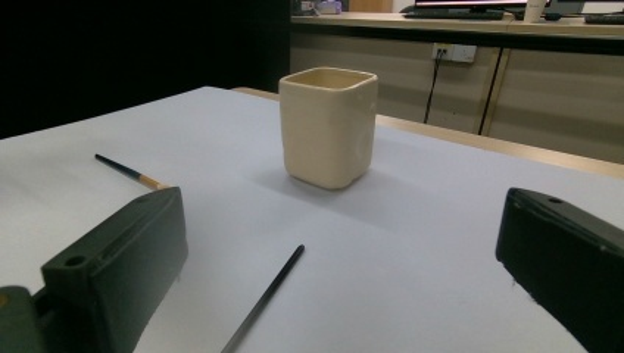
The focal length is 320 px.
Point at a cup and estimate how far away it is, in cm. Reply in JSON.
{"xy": [328, 94], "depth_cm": 28.4}
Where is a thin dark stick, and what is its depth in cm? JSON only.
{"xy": [271, 290], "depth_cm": 22.7}
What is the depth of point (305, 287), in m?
0.231
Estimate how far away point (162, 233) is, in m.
0.074
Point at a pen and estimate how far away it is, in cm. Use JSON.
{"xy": [142, 178], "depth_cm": 35.7}
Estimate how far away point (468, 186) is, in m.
0.348
